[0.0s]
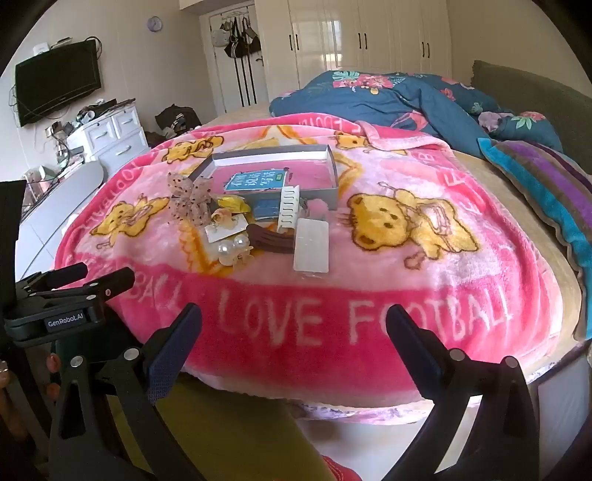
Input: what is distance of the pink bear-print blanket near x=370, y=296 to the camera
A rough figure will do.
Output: 23 cm from the camera.
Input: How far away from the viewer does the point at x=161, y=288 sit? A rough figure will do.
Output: Its depth is about 26 cm.
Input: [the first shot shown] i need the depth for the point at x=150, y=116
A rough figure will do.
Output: 170 cm from the camera.
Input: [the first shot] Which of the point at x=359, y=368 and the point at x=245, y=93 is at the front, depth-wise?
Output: The point at x=359, y=368 is nearer the lens.
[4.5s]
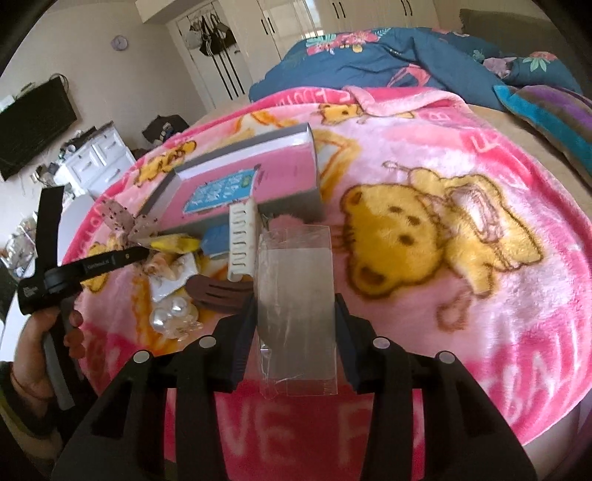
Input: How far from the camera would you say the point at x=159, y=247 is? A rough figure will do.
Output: Estimated at 20 cm.
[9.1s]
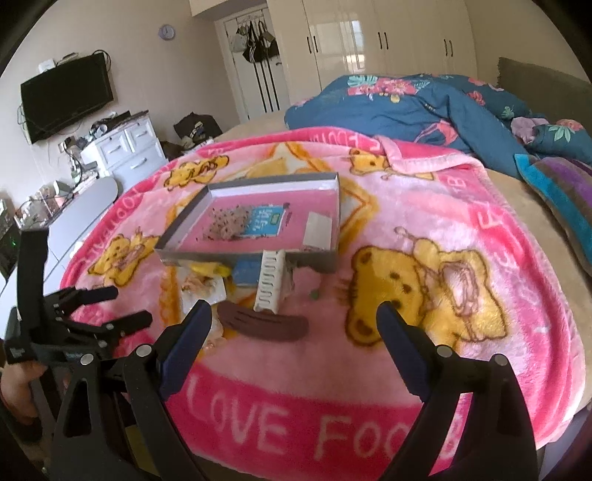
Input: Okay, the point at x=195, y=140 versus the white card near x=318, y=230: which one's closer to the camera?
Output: The white card near x=318, y=230 is closest.
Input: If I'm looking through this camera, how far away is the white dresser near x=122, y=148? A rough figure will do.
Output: 110 cm from the camera.
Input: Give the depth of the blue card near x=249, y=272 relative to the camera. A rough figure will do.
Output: It's roughly 28 cm from the lens.
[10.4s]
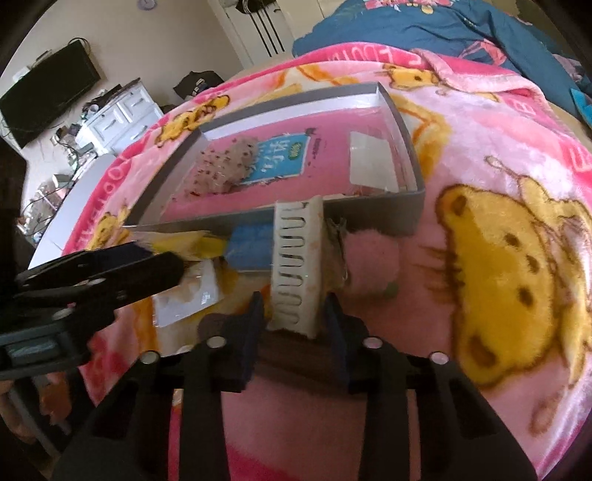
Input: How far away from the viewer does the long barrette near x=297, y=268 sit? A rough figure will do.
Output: The long barrette near x=297, y=268 sits about 11 cm away.
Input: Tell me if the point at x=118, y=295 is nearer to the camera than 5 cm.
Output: No
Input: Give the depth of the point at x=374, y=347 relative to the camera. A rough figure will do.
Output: The camera is 7 cm from the point at x=374, y=347.
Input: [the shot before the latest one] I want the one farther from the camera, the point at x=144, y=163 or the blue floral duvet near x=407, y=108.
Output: That would be the point at x=144, y=163.
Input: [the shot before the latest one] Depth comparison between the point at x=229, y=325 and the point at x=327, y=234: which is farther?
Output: It's the point at x=327, y=234.
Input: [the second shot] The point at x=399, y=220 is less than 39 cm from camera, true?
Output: Yes
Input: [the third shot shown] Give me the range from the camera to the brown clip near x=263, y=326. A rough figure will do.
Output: It's 23 cm away.
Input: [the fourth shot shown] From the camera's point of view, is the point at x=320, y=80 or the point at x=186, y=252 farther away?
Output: The point at x=320, y=80, I'd say.
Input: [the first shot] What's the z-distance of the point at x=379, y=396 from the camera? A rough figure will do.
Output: That's 18 cm.
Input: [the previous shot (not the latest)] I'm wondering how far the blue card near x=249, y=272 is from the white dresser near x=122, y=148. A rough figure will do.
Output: I get 152 cm.
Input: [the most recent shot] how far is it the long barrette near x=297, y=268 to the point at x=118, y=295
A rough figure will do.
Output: It comes to 9 cm.
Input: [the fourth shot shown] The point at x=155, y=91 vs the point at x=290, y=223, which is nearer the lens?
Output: It looks like the point at x=290, y=223 is nearer.
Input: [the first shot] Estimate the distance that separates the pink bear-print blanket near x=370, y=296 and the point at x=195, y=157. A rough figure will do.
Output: Straight line: 65 cm.
